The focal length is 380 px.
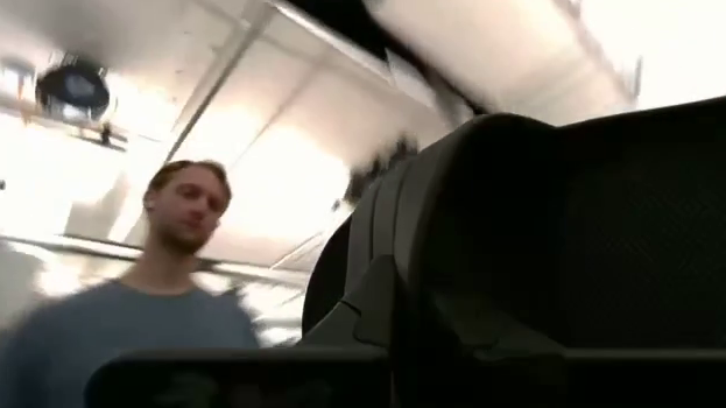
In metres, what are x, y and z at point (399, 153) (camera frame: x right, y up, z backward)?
(0.288, 0.405, -3.027)

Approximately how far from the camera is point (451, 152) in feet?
0.34

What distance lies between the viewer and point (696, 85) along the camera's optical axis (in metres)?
2.64

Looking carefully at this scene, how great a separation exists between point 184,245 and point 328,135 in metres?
2.04

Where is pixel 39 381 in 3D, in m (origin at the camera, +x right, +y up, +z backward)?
(-0.503, -0.276, -0.577)

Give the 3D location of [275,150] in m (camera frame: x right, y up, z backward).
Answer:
(-0.658, 0.398, -2.831)

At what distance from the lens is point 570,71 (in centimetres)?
244.8

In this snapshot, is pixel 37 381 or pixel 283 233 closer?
pixel 37 381

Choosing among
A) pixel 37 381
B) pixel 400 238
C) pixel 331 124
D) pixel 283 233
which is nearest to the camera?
pixel 400 238

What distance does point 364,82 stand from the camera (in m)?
2.38

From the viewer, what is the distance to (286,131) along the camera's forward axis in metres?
2.67

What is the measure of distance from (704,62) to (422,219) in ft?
11.09

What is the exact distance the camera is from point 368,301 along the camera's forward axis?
0.07 meters

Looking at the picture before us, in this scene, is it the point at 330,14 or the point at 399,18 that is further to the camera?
the point at 399,18

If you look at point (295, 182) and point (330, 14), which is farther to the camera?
point (295, 182)

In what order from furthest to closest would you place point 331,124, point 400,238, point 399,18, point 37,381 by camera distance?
point 331,124 → point 399,18 → point 37,381 → point 400,238

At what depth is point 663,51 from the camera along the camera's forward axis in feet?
7.74

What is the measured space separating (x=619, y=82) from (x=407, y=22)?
1608 millimetres

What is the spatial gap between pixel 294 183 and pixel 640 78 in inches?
104.25

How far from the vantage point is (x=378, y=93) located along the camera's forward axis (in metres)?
2.47

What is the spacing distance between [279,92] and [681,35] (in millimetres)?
2477

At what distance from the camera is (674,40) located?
2.30m

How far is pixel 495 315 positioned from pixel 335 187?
3272 millimetres
